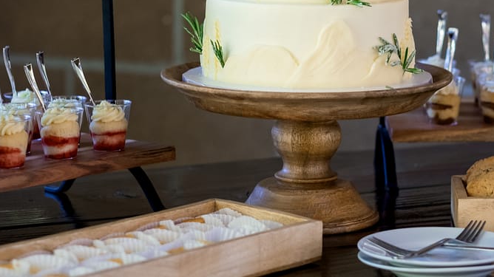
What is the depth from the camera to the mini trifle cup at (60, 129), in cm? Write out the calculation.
Edge pixels: (60, 99), (60, 159)
Real size parallel to the image plane ≈ 6.2 cm
Apparent size = 159 − 99 = 60 px
Focal length ≈ 2260 px
Depth = focal length × real size / apparent size = 2260 × 6.2 / 60 = 233.5 cm
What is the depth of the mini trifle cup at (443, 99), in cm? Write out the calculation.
Edge pixels: (455, 75), (455, 124)
Real size parallel to the image plane ≈ 5.6 cm
Apparent size = 124 − 75 = 49 px
Depth = focal length × real size / apparent size = 2260 × 5.6 / 49 = 258.3 cm
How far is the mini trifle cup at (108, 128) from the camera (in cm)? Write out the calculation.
Edge pixels: (108, 100), (108, 151)
Real size parallel to the image plane ≈ 5.4 cm
Apparent size = 151 − 100 = 51 px
Depth = focal length × real size / apparent size = 2260 × 5.4 / 51 = 239.3 cm
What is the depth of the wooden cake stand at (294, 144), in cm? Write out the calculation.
Edge pixels: (160, 77), (452, 78)
Real size parallel to the image plane ≈ 30.5 cm
Apparent size = √((452 − 160)² + (78 − 77)²) = 292 px
Depth = focal length × real size / apparent size = 2260 × 30.5 / 292 = 236.1 cm
